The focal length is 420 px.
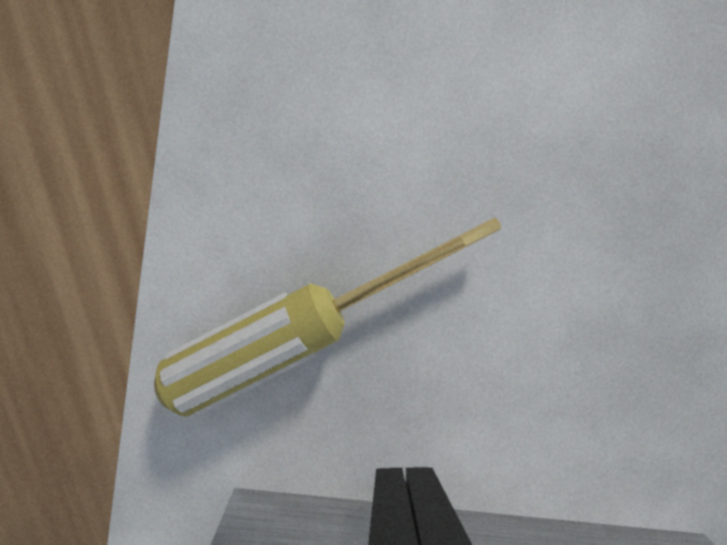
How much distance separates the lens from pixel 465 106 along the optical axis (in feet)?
0.353

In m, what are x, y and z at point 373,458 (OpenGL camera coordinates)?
(0.003, -0.055, -0.124)

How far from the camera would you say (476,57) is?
0.106 m

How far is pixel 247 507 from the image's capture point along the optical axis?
118 millimetres

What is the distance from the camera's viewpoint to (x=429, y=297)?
0.380 feet

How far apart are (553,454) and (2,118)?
0.177 meters

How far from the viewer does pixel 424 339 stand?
0.387 ft

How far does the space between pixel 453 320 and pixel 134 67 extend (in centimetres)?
10.6

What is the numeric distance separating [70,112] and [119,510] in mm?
114

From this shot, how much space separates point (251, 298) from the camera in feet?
0.377

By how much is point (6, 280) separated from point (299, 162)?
0.086m

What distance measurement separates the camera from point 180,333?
0.116 m

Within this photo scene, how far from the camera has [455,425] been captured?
12.3cm

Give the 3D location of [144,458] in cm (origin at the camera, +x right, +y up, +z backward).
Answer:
(-6.4, -5.5, -12.2)
